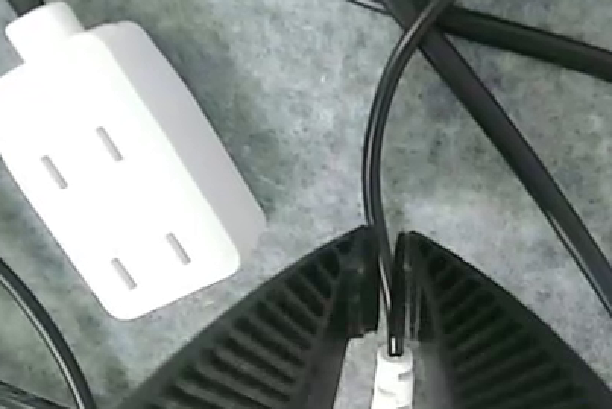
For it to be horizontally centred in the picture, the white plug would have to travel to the right.
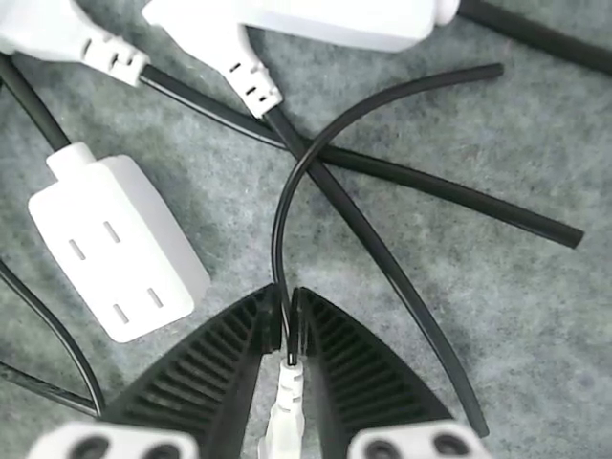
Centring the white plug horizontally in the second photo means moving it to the right.
